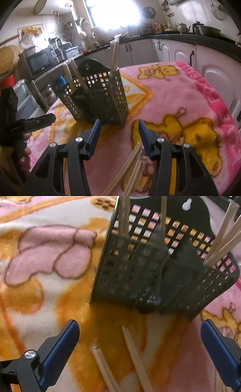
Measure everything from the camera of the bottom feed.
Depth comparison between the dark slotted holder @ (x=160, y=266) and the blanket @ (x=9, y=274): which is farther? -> The more distant is the blanket.
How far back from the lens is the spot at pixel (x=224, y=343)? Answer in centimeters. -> 7.5cm, roughly.
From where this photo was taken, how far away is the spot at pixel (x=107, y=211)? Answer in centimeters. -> 38.0cm or so.
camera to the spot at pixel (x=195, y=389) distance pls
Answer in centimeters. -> It's about 17.3cm away.
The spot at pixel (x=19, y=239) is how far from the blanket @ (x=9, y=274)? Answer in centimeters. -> roughly 7.7cm
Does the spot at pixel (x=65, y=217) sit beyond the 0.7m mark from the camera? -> No.
